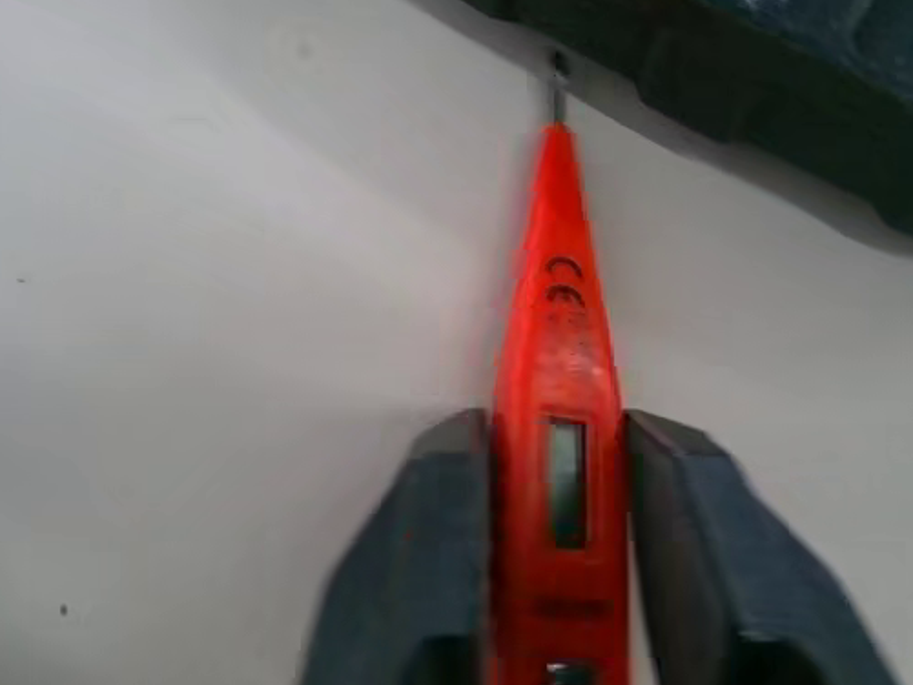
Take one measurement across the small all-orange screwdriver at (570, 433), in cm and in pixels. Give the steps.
Real size: about 1.7 cm
Endpoints: (492, 433), (620, 433)
Size in pixels = 620 - 492 = 128 px
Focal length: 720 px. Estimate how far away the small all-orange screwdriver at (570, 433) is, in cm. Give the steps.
Depth = focal length * real size / size in pixels = 720 * 1.7 / 128 = 9.6 cm
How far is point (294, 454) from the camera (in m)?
0.10
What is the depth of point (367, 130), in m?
0.11
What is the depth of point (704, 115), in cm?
10.6
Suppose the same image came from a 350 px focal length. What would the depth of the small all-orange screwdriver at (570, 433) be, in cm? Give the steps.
Depth = focal length * real size / size in pixels = 350 * 1.7 / 128 = 4.6 cm
